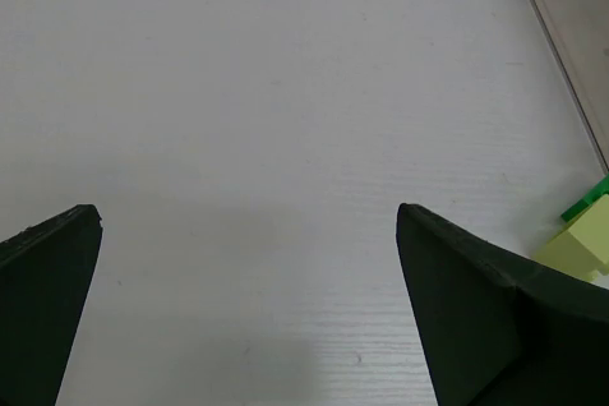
> if the hand moves 5 cm straight ahead, does it still fall short of the yellow-green brick
True or false?
false
> Right or left: which way to slide the gripper toward the yellow-green brick? Answer in a sentence.
It's right for the yellow-green brick.
